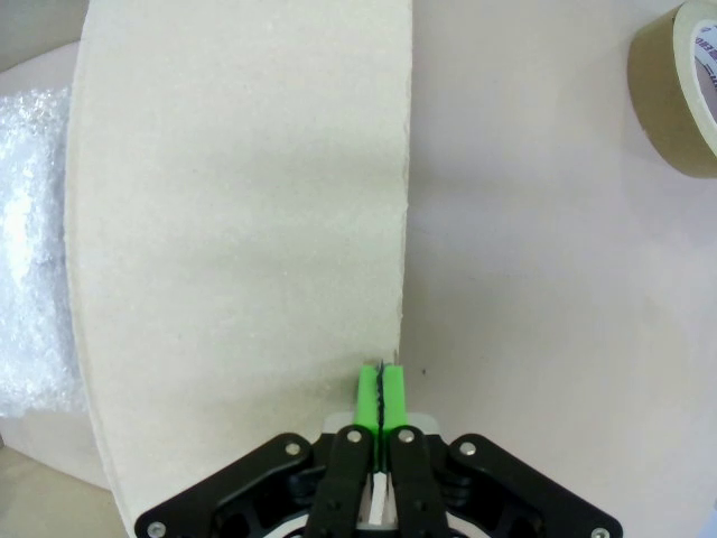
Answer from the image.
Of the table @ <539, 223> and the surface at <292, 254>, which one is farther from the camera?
The table @ <539, 223>, it's more distant.

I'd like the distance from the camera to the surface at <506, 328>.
Somewhere near 21.2cm.

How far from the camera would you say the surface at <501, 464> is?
It's 8.8cm away.

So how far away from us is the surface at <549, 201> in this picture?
Estimated at 19.9cm.

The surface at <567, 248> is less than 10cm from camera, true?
Nope.

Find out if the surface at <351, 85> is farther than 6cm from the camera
Yep.

